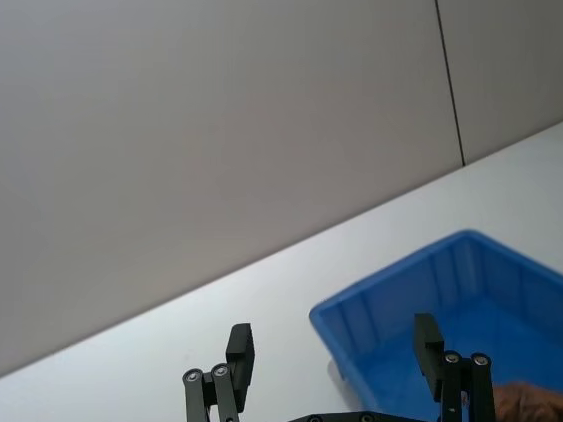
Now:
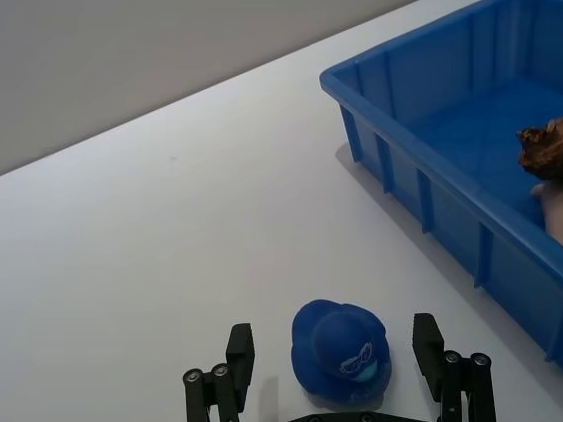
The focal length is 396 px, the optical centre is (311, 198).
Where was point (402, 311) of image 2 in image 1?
out of view
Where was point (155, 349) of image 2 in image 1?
out of view
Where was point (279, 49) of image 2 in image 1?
[285, 239]
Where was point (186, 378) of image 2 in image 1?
on the gripper
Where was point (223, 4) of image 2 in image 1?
[238, 210]
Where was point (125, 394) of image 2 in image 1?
out of view
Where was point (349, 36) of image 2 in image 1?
[344, 229]
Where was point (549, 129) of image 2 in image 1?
hidden
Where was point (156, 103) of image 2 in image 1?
[177, 290]
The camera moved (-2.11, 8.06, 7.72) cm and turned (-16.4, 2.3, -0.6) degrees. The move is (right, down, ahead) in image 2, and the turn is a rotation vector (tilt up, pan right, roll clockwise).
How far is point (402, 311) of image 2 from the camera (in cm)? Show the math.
In image 1: out of view, so can't triangulate
Estimated depth ≈ 19.8 cm
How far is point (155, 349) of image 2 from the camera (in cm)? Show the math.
In image 1: out of view, so can't triangulate
Estimated depth ≈ 20.6 cm
